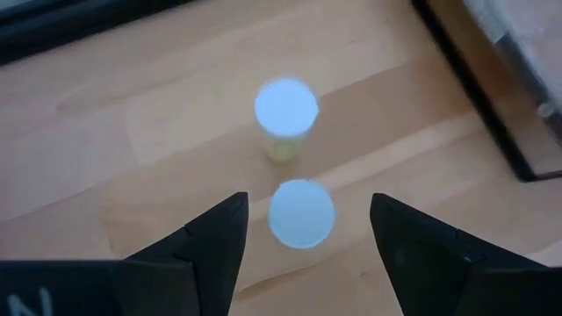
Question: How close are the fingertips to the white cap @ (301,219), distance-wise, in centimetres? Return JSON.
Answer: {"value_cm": 0.5}

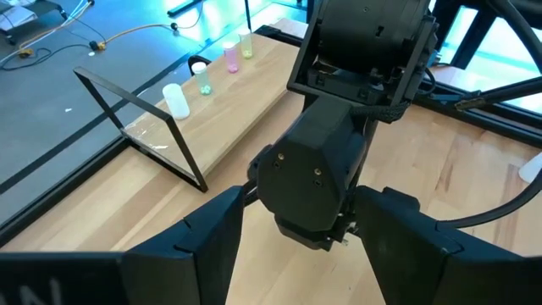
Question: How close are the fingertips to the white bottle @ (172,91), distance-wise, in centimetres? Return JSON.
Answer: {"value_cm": 43.3}

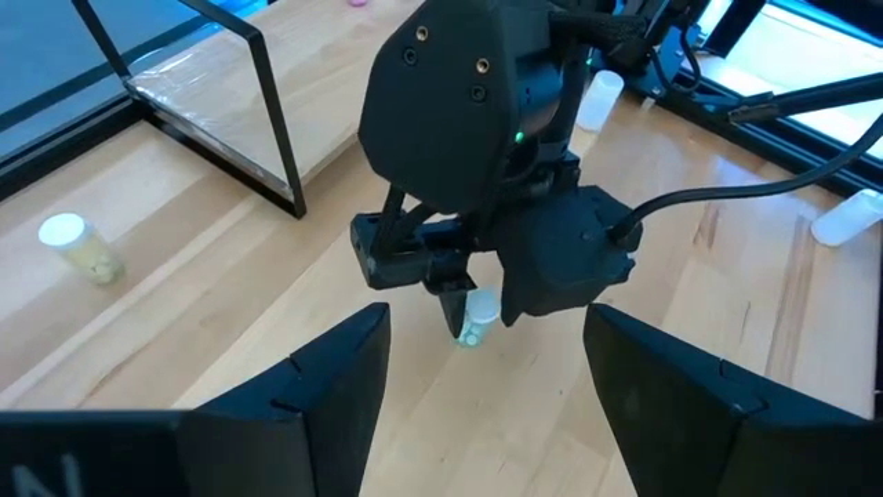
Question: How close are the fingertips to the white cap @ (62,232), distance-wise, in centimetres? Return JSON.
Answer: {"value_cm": 33.0}

